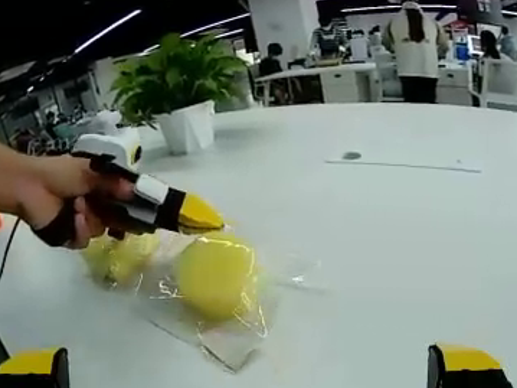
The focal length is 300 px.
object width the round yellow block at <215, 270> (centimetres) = 7.8
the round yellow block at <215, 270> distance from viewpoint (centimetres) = 27.2
